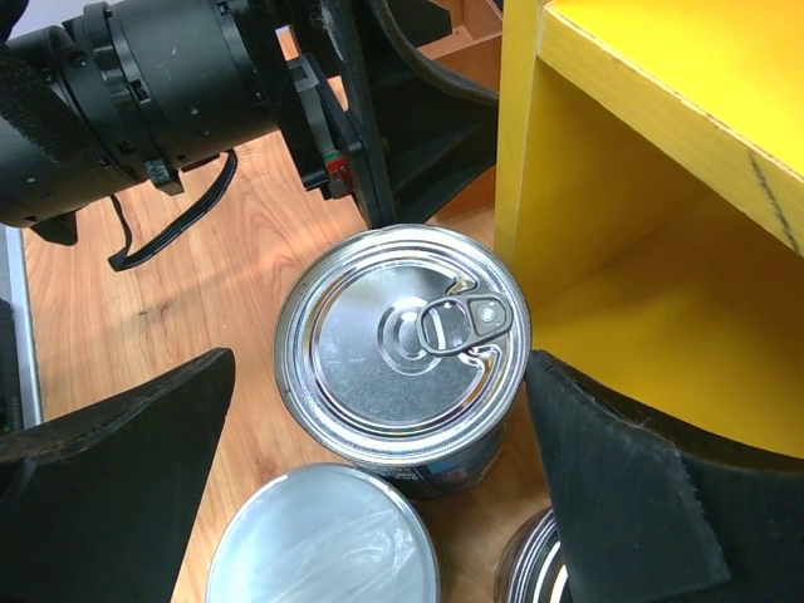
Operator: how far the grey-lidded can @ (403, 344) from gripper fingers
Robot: Approximately 0.011 meters.
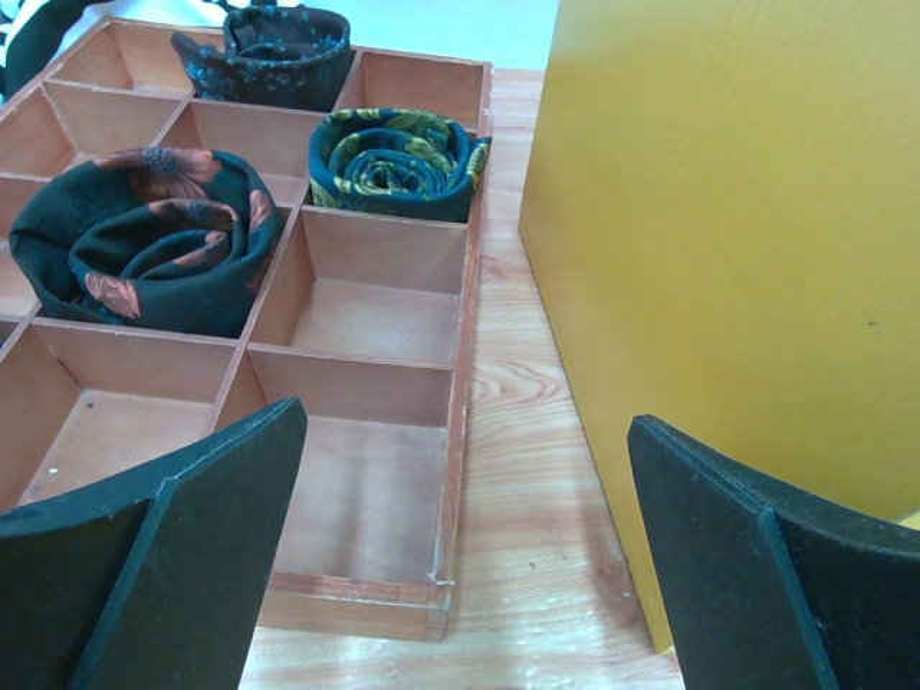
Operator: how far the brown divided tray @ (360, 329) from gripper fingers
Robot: Approximately 0.148 meters.
